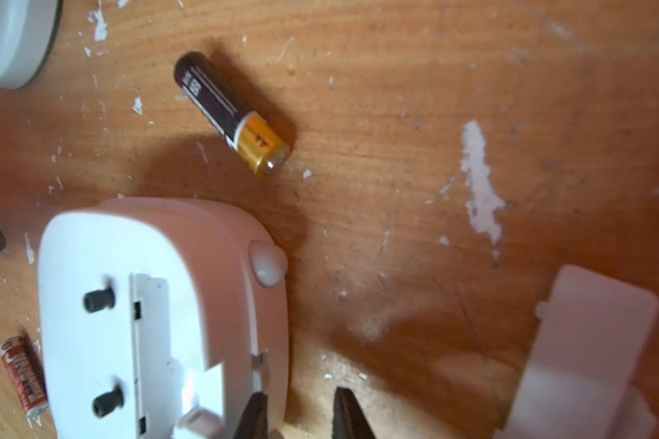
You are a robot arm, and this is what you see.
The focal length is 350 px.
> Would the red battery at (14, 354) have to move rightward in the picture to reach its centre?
yes
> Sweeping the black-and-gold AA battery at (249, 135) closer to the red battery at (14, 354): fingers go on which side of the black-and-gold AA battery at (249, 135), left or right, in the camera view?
right
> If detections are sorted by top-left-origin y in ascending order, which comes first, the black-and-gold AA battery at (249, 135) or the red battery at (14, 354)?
the black-and-gold AA battery
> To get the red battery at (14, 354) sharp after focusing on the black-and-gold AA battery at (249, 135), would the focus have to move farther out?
yes
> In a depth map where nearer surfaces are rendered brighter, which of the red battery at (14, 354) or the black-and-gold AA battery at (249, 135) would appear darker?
the red battery
